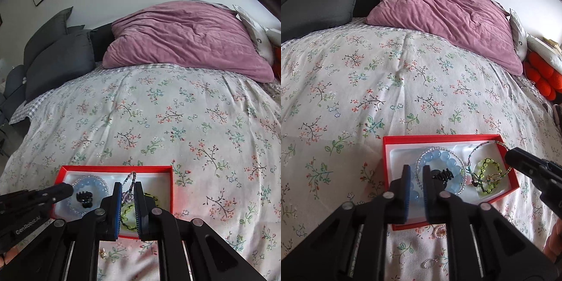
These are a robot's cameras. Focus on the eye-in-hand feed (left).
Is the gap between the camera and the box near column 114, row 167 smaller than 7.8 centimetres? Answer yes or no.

No

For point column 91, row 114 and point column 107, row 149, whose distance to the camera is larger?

Point column 91, row 114, it's more distant.

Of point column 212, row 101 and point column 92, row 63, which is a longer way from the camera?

That's point column 92, row 63.

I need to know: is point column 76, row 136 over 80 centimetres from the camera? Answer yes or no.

No

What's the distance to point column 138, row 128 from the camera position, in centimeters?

About 28.6 centimetres.

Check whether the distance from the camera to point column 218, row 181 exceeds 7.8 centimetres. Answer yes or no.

Yes

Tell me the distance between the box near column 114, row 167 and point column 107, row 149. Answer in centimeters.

Looks like 10.0 centimetres.

